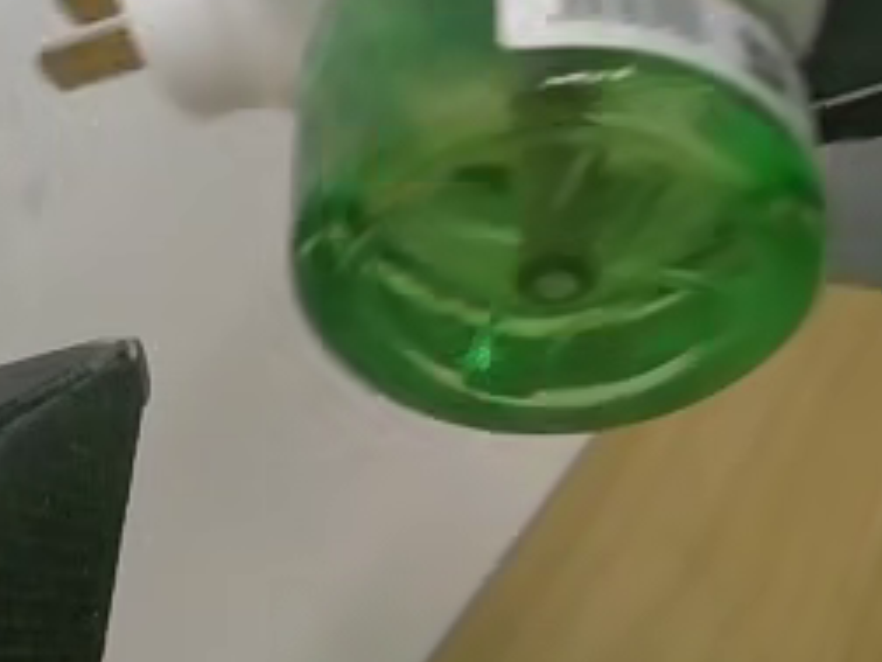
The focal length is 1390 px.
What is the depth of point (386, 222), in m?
0.104
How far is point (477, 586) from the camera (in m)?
0.420
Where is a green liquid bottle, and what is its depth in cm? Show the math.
Location: (554, 152)
Edges: (299, 154), (817, 154)
Size in the image = 817 − 299 = 518 px
True size ≈ 4.0 cm
Depth = focal length × true size ÷ size in the image = 1390 × 4.0 ÷ 518 = 10.7 cm
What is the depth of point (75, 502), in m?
0.088
